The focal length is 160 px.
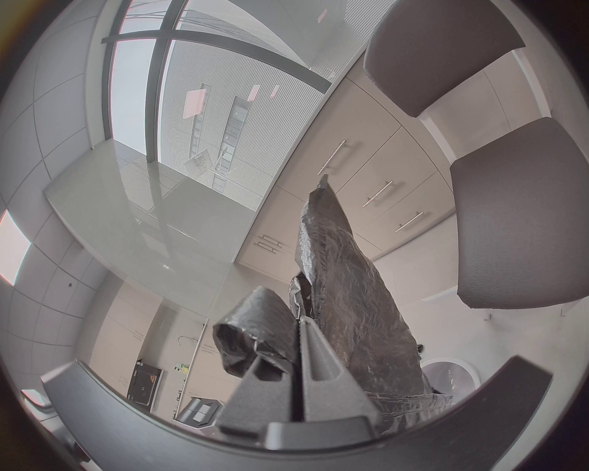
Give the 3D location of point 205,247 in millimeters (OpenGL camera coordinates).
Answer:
(-673, -86, -1110)

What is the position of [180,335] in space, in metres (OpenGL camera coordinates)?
(-1.774, -1.542, -1.891)

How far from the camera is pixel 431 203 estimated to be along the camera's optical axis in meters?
0.529

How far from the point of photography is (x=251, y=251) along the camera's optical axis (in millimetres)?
1040

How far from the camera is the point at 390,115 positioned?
0.352 m

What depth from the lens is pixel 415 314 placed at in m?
0.572

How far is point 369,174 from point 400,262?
0.563 meters

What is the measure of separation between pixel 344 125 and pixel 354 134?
0.146 feet

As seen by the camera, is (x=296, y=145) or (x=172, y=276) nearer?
(x=296, y=145)

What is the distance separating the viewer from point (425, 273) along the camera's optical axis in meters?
0.617

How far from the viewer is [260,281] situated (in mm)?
1215

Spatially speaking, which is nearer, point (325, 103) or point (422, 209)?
point (325, 103)

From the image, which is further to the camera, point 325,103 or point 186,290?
point 186,290

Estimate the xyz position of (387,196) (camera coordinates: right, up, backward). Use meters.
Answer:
(0.368, 0.159, -0.560)

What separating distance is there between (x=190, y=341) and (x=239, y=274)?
6.439 ft

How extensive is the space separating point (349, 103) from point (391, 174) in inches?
11.15

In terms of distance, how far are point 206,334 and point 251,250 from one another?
1834mm

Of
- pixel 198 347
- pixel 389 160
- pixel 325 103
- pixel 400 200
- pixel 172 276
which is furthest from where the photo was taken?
pixel 198 347

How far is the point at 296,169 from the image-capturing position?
55.8cm

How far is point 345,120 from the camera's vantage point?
398 millimetres

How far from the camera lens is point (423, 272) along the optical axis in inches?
24.83

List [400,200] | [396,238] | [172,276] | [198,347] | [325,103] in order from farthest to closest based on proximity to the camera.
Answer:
[198,347] > [172,276] > [396,238] > [400,200] > [325,103]

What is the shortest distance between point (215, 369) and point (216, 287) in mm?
1734
